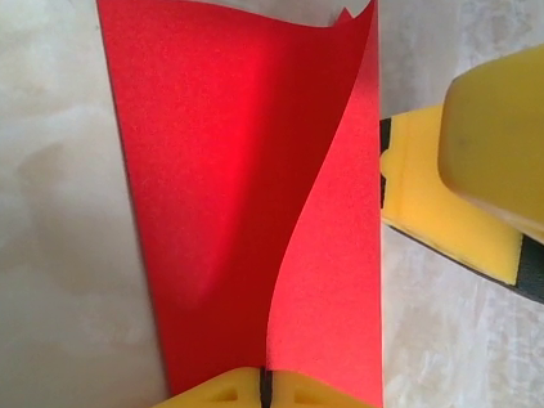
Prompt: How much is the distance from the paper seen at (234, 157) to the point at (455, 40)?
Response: It comes to 168 mm.

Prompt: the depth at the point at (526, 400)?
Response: About 328 mm.

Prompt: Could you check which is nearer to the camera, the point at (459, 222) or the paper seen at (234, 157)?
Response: The paper seen at (234, 157) sits closer.

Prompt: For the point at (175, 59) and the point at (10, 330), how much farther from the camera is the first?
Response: 23 mm, approximately.

